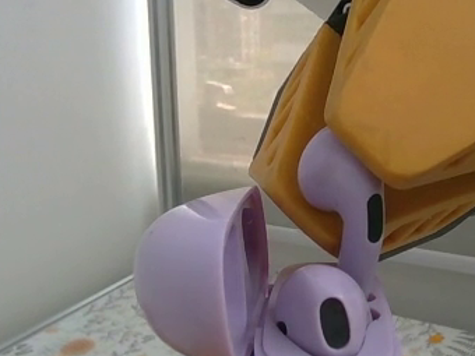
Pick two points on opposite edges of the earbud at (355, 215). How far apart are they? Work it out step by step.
Real span ~ 2.2 cm
Edges: (316, 135), (378, 260)
Span in pixels = sqrt((378 - 316)**2 + (260 - 135)**2) = 140 px
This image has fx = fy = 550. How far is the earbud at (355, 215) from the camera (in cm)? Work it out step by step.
Distance = focal length * real span / span in pixels = 550 * 2.2 / 140 = 8.6 cm
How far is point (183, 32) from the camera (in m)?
0.918
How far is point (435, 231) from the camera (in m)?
0.130
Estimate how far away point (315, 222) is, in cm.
9.2
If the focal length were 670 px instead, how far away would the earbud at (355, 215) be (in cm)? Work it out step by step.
Distance = focal length * real span / span in pixels = 670 * 2.2 / 140 = 10.5 cm
